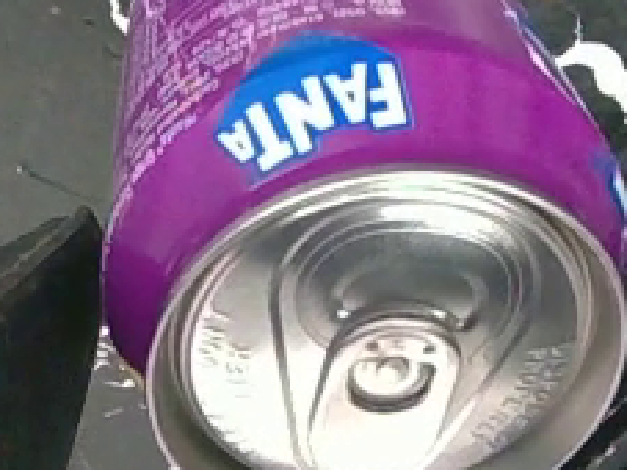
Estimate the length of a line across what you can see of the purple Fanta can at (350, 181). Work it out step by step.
Physical span ~ 5.7 cm
Endpoints: (116, 175), (622, 190)
Span in pixels = sqrt((622 - 116)**2 + (190 - 175)**2) = 506 px
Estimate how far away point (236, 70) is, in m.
0.118
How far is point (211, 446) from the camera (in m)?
0.124
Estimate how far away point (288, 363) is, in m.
0.117
